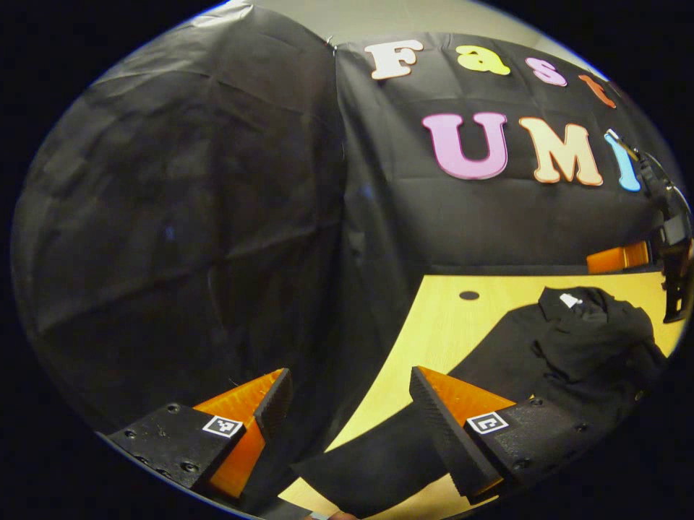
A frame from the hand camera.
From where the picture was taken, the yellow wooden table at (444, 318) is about 42 cm away.
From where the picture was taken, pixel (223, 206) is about 31 cm away.
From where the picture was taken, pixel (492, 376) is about 24 cm away.
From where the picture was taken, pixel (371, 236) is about 89 cm away.
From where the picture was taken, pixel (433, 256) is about 82 cm away.
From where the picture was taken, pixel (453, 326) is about 39 cm away.
